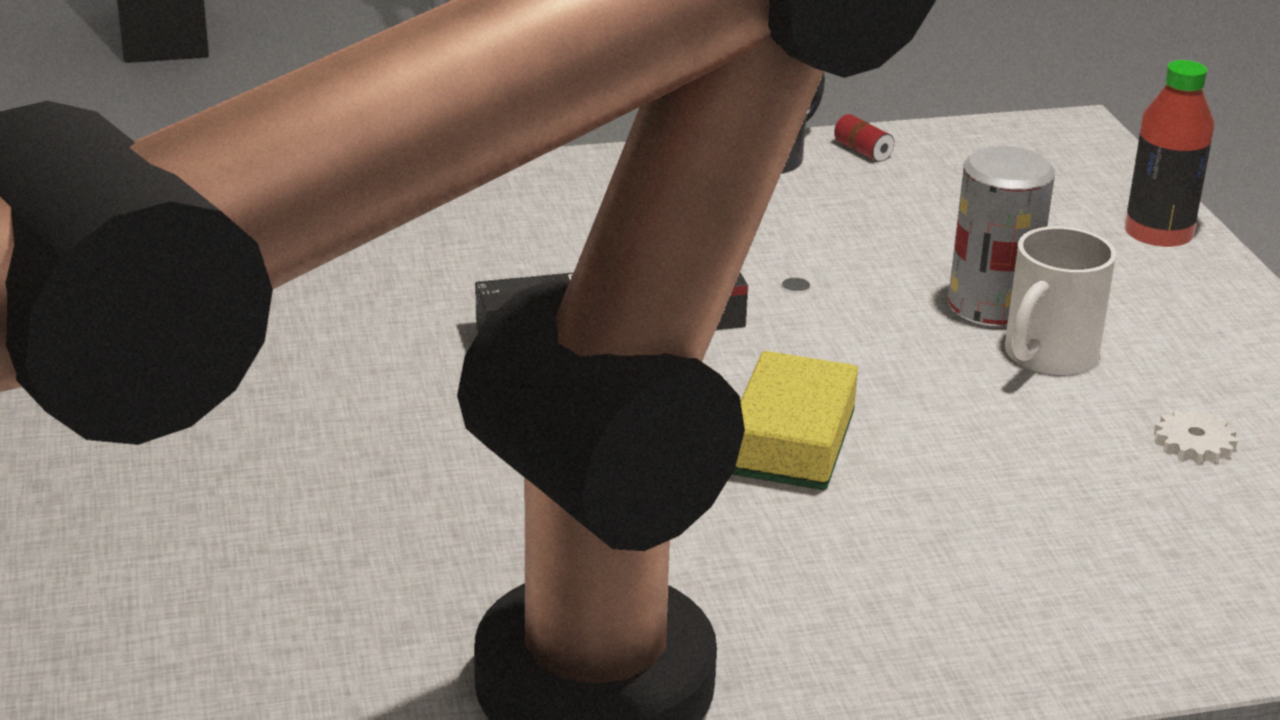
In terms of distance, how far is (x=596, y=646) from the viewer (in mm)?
1108

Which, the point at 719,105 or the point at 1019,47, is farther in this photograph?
the point at 1019,47

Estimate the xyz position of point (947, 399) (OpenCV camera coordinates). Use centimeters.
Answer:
(21.6, 2.8, 144.6)

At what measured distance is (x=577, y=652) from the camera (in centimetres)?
111.3

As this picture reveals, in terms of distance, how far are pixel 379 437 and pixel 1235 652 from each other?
1.864 feet

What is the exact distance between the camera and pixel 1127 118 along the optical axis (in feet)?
11.458

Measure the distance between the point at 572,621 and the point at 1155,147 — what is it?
0.742 meters

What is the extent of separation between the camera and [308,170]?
0.845 m

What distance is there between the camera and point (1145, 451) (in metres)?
1.395

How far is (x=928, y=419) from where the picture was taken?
56.01 inches

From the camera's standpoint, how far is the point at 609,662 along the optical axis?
1.116m

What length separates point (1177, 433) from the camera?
140.0 cm

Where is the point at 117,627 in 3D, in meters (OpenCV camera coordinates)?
(-0.307, 0.157, 1.207)

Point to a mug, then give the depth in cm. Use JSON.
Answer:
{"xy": [1059, 300], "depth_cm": 144.7}

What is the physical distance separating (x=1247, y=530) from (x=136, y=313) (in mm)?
796

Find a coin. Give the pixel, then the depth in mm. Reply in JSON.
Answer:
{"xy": [796, 285], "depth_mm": 1577}

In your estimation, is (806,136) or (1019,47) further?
(1019,47)

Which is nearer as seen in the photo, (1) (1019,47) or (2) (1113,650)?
(2) (1113,650)

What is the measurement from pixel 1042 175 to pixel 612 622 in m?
0.556
